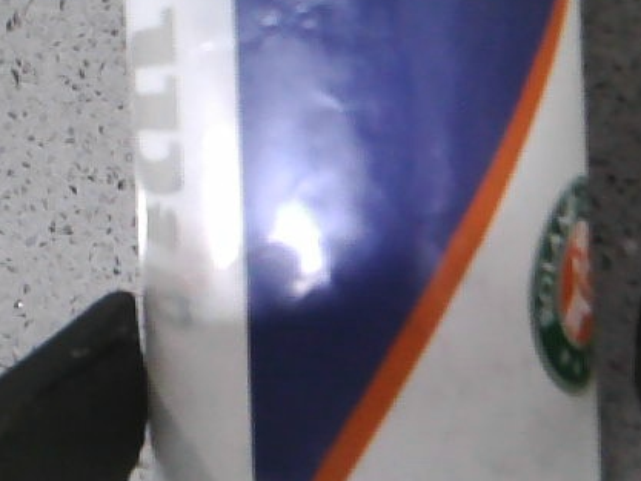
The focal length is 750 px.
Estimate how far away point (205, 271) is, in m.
0.086
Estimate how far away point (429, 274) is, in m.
0.085
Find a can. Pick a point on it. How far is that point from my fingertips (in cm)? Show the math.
Where the fingertips would meet: at (392, 337), depth ~ 11.7 cm
Can: at (352, 3), depth ~ 8.3 cm
Ahead = object depth - fingertip depth = 8.3 - 11.7 = -3.4 cm
Right of the fingertips ~ -0.5 cm
Down from the fingertips ~ -4.6 cm
Total distance = sqrt(ahead**2 + right**2 + down**2) = sqrt((-3.4)**2 + (-0.5)**2 + (-4.6)**2) = 5.7 cm
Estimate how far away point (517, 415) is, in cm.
9.1
